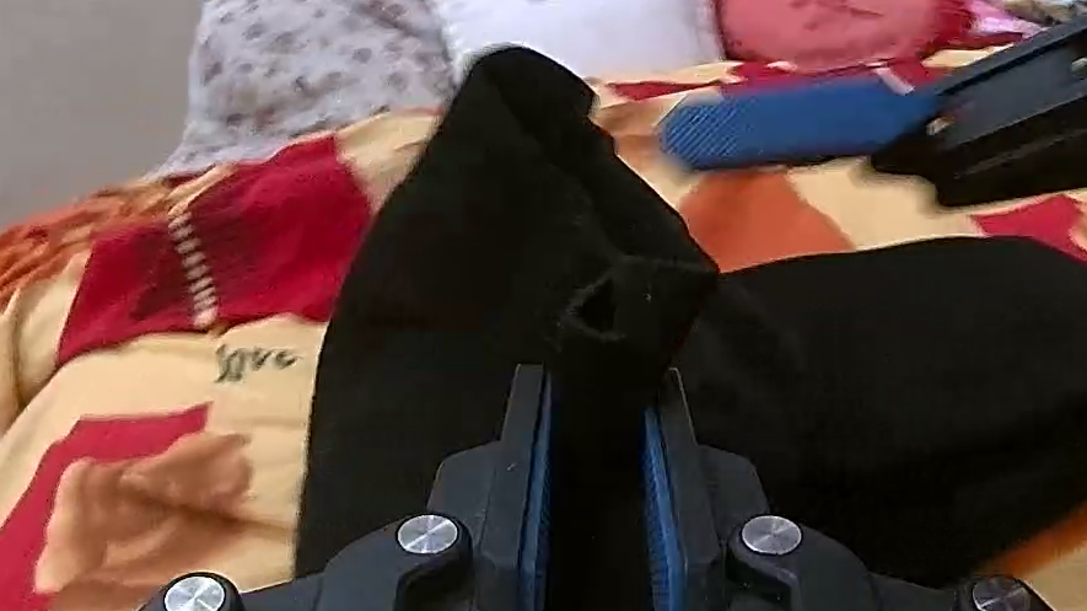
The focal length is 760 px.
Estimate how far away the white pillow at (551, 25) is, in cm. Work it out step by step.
Actual size: about 40.1 cm
Opposite edges: (443, 38), (713, 8)
Size in pixels = sqrt((713 - 443)^2 + (38 - 8)^2) = 272 px
Depth = focal length * actual size / size in pixels = 760 * 40.1 / 272 = 112.0 cm
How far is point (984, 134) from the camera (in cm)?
13.5
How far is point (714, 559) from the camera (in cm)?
7.4
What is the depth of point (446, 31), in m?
1.048
